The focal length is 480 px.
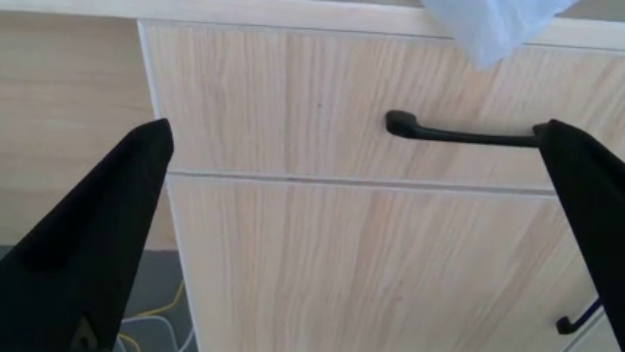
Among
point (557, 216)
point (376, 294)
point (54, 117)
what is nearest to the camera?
point (557, 216)

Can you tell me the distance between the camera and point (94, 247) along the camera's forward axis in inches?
3.38

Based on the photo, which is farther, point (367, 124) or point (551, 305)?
point (551, 305)

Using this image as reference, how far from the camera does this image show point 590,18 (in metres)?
0.297

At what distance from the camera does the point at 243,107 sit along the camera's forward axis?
13.59 inches

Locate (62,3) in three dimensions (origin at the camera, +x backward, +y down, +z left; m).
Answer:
(-0.290, -0.106, 0.154)

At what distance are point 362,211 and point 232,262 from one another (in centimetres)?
14.5

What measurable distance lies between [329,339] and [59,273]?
0.545 metres

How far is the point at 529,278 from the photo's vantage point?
49.8 centimetres

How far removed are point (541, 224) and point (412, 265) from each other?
0.128 meters

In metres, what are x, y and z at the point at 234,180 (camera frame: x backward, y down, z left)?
(-0.398, 0.003, 0.065)

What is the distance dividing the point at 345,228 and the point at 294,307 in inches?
5.76

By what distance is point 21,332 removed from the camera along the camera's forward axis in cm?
7.0

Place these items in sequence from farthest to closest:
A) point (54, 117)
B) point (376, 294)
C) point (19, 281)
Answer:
point (54, 117) > point (376, 294) > point (19, 281)

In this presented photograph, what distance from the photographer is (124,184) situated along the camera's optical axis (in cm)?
9.9

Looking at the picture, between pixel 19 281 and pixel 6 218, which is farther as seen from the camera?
pixel 6 218

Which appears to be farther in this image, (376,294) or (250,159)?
(376,294)

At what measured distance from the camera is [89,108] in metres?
0.942

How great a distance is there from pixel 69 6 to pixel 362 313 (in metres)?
0.418

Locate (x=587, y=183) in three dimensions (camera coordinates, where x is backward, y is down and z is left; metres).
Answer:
(-0.107, 0.002, -0.063)

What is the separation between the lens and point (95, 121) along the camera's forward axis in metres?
0.963

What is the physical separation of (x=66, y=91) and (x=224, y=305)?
0.610 meters

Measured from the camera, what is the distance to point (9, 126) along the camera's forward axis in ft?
3.186
